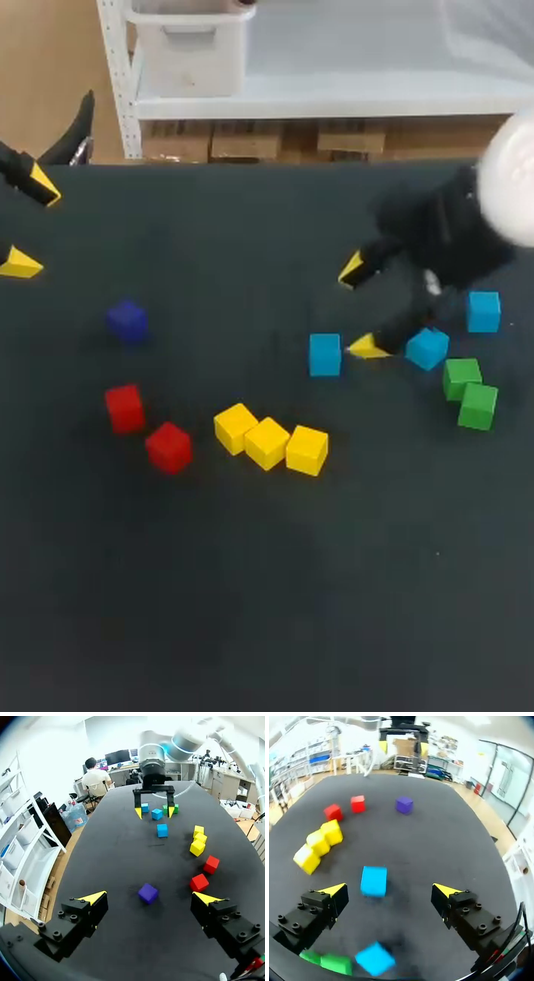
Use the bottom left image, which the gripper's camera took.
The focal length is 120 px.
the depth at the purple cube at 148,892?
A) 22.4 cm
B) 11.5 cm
A
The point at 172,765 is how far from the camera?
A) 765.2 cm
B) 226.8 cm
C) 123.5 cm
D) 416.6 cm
B
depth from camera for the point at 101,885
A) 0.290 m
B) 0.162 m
A
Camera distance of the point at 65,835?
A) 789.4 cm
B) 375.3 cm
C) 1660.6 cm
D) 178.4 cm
D
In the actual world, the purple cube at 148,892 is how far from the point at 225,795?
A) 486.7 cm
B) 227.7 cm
B
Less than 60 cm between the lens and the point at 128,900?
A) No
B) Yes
B
